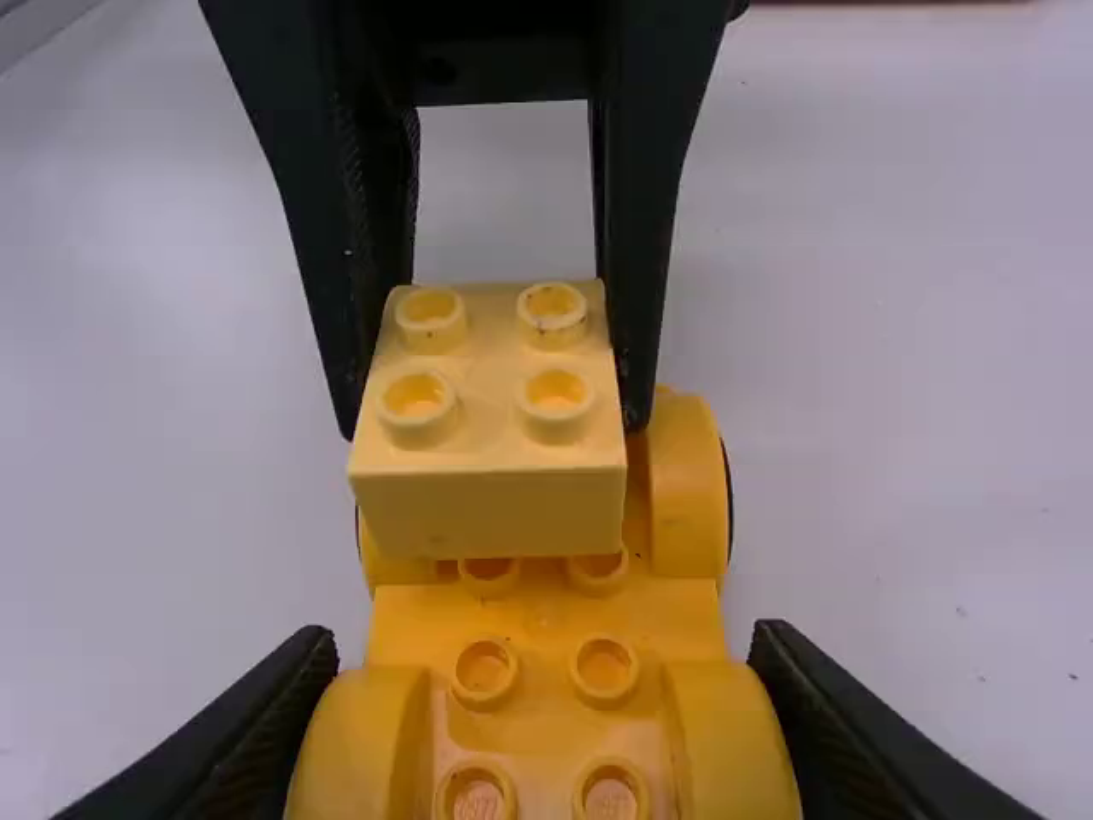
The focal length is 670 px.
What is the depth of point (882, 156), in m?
0.21
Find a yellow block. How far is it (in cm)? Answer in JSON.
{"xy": [487, 453], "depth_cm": 7.8}
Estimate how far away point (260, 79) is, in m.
0.08
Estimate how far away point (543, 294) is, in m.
0.09
